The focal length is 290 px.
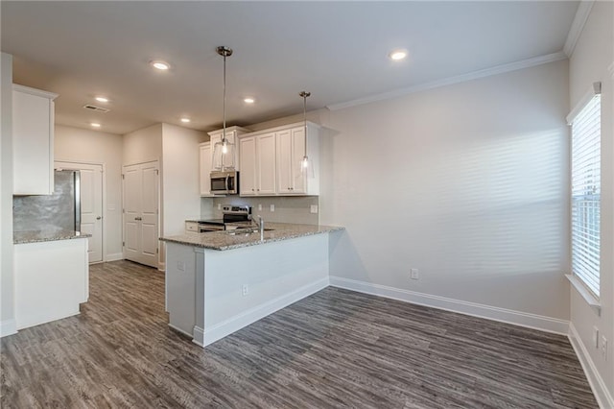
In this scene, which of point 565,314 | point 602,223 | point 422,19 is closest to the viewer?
point 602,223

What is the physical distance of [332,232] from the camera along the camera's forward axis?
14.5 feet

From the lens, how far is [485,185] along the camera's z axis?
3.21 metres

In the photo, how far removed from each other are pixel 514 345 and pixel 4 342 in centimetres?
467

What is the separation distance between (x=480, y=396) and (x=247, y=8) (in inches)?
126

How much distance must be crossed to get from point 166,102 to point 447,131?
3.79 m

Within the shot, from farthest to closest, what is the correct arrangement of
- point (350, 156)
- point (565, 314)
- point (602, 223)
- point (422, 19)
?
point (350, 156) > point (565, 314) > point (422, 19) > point (602, 223)

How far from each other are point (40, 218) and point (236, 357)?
485 centimetres

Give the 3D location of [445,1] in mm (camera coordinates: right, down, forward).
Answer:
(992, -1452, 2078)

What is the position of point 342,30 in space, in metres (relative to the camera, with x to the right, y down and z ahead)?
(0.29, -1.45, 2.42)

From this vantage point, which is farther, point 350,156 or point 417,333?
point 350,156

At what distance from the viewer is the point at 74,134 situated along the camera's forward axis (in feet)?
18.6

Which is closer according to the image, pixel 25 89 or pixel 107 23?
pixel 107 23

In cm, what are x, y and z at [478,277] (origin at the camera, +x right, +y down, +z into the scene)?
(194, 83, 329)

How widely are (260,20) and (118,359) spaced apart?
298 centimetres

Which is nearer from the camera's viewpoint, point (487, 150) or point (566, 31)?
point (566, 31)

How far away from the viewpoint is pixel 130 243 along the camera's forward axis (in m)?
6.09

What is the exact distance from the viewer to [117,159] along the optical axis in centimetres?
624

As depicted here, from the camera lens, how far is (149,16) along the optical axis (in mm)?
2236

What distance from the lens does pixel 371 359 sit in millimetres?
2412

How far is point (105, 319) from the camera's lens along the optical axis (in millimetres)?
3203

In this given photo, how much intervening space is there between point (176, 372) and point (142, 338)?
2.54 ft

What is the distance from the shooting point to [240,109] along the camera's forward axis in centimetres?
449
